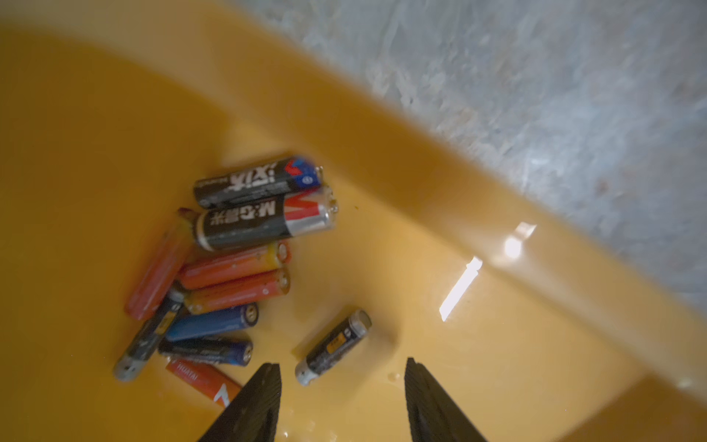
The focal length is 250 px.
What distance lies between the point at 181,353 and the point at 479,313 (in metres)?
0.12

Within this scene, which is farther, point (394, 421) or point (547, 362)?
point (394, 421)

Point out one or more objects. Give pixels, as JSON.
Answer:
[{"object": "shallow yellow plastic storage box", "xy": [421, 161]}]

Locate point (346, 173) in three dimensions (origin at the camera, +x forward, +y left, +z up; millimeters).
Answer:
(81, 0, 17)

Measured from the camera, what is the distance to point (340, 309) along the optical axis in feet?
0.33

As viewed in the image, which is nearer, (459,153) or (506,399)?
(459,153)

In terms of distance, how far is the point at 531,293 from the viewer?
0.09 meters

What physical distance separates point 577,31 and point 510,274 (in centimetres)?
6.7

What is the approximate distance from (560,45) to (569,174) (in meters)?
0.03

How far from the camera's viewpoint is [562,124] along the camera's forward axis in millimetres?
72

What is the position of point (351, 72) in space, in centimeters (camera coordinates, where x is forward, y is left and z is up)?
(7.4, -0.2, 4.4)

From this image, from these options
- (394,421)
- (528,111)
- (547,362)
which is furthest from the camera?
(394,421)

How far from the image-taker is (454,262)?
87mm

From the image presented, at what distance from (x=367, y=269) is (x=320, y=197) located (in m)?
0.03

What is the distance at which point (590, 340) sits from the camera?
92 millimetres

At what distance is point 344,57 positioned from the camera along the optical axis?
0.07m

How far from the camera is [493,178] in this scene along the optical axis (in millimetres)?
79

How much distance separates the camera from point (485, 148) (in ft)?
0.25
